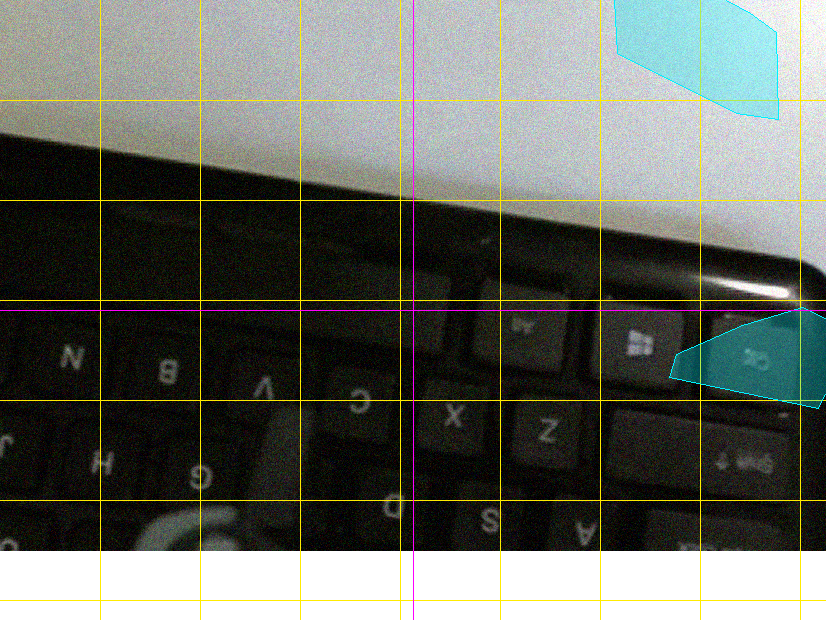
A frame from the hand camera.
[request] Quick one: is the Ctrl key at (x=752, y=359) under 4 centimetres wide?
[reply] yep
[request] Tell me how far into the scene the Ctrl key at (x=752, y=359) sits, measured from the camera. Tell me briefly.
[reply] Depth: 21.0 centimetres.
